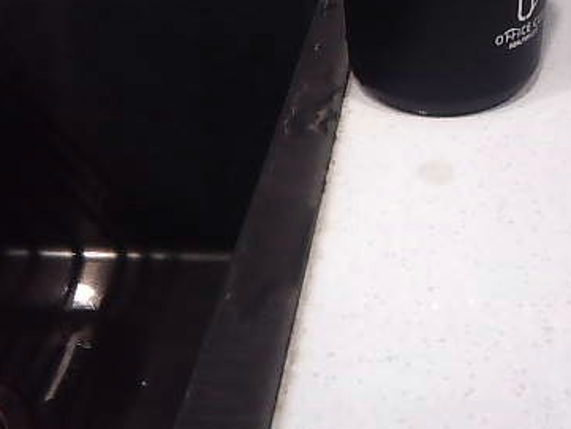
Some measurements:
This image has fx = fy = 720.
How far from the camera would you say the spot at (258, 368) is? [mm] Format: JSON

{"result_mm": 199}

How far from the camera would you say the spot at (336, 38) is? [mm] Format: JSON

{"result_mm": 341}

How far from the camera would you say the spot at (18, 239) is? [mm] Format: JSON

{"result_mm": 552}

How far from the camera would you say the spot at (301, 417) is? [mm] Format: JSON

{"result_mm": 191}

